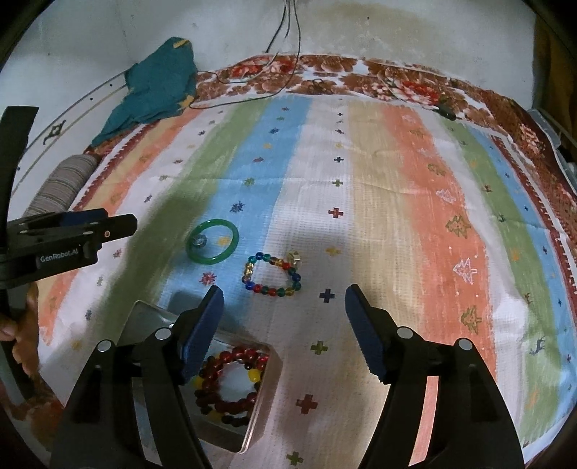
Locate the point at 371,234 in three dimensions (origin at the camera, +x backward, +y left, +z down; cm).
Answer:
(-26.6, -10.5, -0.2)

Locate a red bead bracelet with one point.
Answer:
(231, 382)

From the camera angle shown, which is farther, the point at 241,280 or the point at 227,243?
the point at 227,243

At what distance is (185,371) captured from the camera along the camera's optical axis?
0.061 meters

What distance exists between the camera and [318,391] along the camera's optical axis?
6.46 inches

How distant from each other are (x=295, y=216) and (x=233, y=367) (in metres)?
0.199

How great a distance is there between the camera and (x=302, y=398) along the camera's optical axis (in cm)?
16.1

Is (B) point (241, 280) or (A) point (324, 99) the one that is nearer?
(B) point (241, 280)

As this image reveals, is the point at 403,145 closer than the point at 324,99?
Yes

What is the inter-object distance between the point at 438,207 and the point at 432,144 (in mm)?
211

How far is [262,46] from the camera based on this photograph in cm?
68.6

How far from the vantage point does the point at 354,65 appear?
2.048 ft

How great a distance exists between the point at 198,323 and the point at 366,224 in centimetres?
24.4

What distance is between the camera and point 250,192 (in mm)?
333

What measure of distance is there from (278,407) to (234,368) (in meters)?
0.059

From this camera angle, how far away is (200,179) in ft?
1.213

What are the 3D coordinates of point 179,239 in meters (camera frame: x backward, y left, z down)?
(-0.293, 0.157, 0.005)

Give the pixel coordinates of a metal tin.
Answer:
(252, 415)

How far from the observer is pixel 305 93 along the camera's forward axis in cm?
58.6
